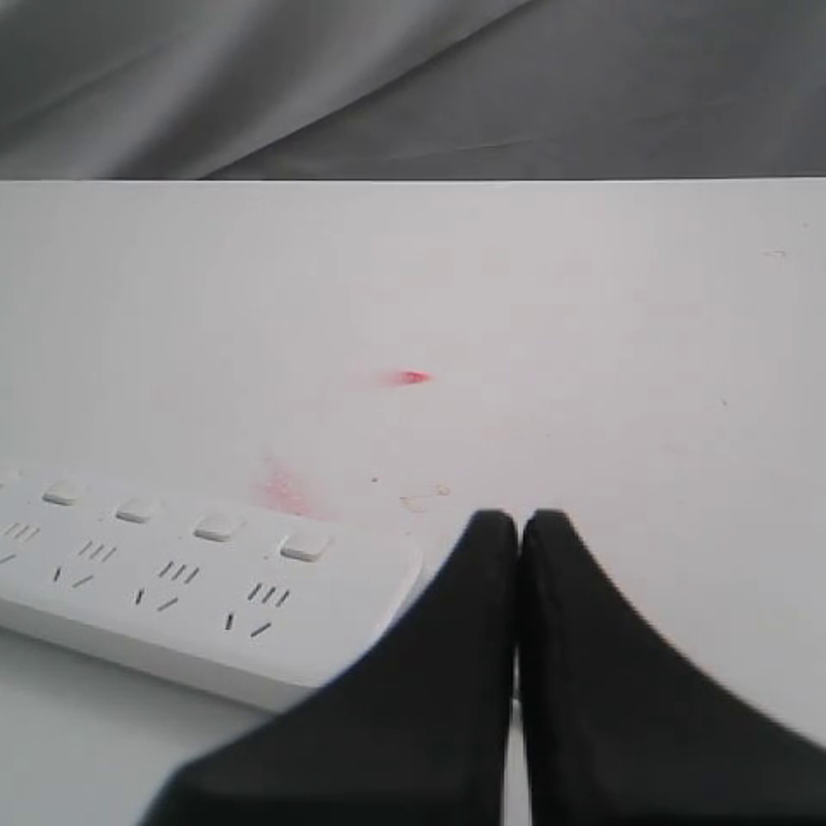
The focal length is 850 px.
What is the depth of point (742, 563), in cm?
34.4
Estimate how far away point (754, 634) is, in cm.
31.5
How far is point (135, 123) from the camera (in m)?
1.315
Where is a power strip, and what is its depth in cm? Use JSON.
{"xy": [167, 577], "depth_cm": 32.9}
